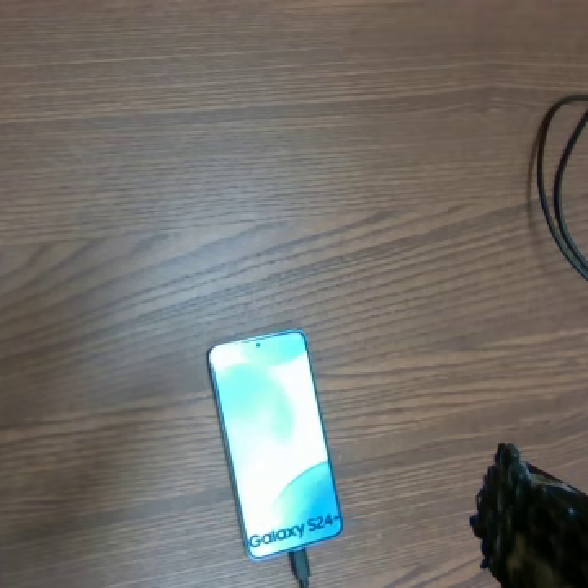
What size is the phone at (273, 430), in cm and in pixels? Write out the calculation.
True span ≈ 15.7 cm
Opposite edges: (255, 339), (297, 548)
Apparent span = √((297 − 255)² + (548 − 339)²) = 213 px
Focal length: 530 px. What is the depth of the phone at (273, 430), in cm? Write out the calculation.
Depth = focal length × true span / apparent span = 530 × 15.7 / 213 = 39.1 cm
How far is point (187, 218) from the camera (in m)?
0.400
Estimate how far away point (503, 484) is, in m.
0.094
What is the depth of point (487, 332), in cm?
44.4
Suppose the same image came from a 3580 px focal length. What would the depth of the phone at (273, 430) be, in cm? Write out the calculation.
Depth = focal length × true span / apparent span = 3580 × 15.7 / 213 = 263.9 cm
